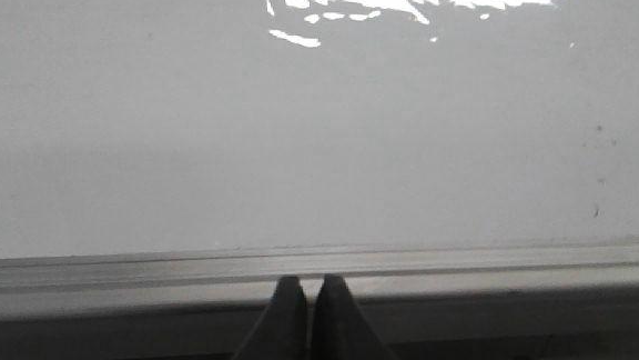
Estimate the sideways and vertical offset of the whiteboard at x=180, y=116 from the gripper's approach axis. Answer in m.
left 0.043 m; up 0.021 m
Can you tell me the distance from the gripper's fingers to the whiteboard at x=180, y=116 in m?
about 0.095 m
